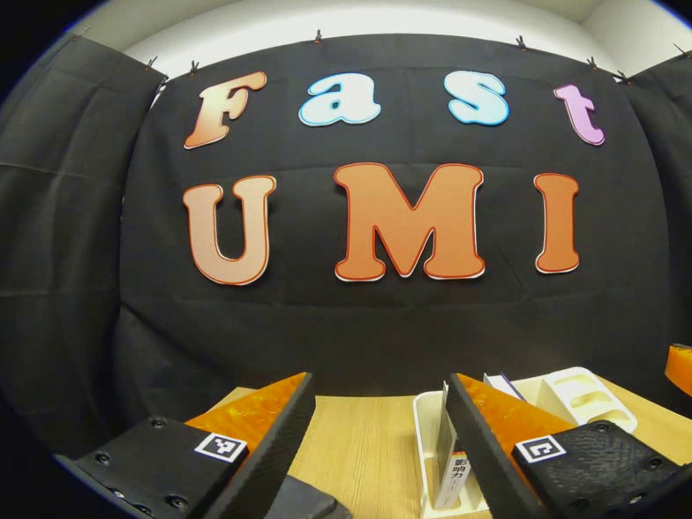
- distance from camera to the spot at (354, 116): 0.737 meters
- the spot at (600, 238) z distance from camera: 0.618 meters
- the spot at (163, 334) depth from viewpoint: 0.811 meters
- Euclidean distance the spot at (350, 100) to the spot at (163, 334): 1.073 meters
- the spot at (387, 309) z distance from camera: 0.707 meters
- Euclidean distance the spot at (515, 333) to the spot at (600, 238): 0.457 meters
